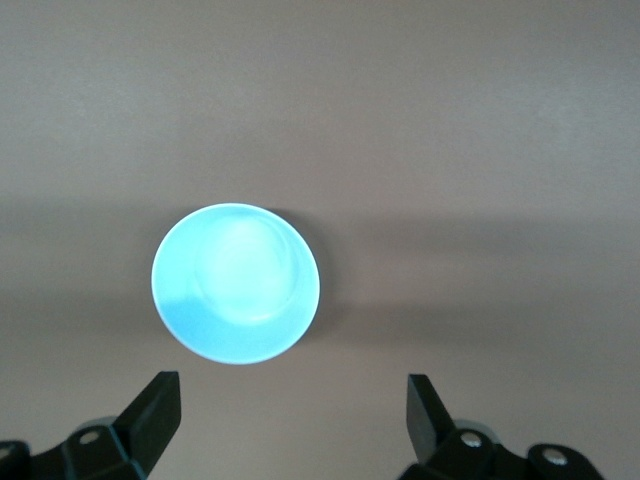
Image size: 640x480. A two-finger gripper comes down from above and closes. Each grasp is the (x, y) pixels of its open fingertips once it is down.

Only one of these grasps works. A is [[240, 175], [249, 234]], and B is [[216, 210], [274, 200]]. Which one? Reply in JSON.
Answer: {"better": "A", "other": "too_narrow"}

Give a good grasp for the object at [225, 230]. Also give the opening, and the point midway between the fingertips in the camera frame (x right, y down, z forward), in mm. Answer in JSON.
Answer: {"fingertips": [[164, 226], [217, 260]], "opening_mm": 48, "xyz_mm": [-101, 2, 297]}

